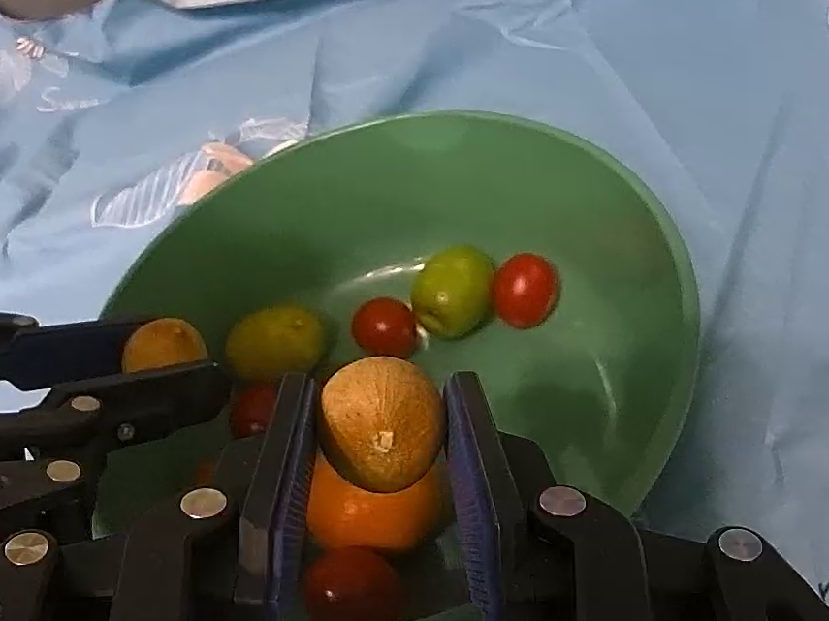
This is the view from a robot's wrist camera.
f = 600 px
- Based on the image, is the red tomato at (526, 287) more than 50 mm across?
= no
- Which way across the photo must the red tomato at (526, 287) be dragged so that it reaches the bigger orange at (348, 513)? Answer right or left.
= left
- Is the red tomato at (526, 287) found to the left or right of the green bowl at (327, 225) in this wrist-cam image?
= right
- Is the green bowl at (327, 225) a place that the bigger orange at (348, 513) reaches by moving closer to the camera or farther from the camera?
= farther
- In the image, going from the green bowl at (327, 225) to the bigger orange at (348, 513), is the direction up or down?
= down
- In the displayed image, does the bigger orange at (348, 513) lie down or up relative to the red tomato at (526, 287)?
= down
